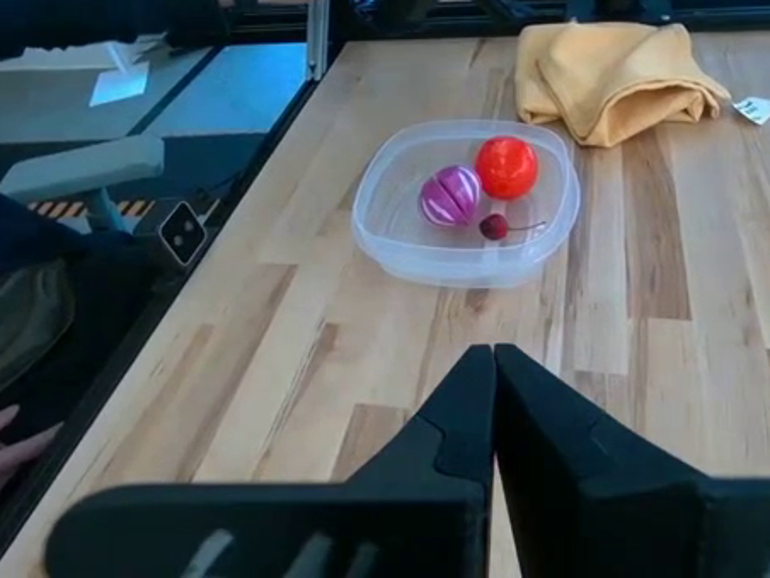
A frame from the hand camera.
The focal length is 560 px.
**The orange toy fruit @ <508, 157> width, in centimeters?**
Looks like 5.2 centimetres.

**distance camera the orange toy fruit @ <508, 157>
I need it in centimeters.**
Maybe 46.0 centimetres.

